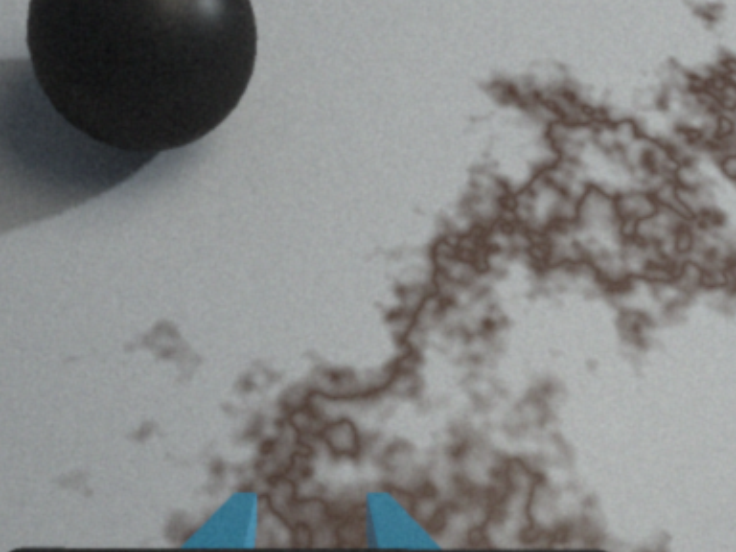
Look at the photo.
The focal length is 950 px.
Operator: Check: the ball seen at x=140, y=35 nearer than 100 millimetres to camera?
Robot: No.
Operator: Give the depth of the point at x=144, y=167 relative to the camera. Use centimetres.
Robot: Approximately 25.3 centimetres.
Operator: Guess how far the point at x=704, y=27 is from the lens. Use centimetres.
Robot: Approximately 30.6 centimetres.
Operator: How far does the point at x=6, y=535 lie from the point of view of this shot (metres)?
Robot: Approximately 0.203 metres.
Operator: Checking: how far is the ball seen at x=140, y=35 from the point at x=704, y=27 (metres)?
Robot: Approximately 0.186 metres.
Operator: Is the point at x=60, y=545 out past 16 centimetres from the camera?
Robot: Yes.
